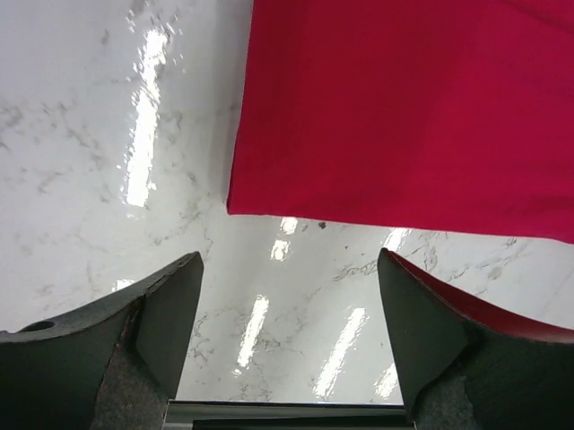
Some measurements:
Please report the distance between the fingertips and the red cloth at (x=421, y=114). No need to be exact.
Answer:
13 cm
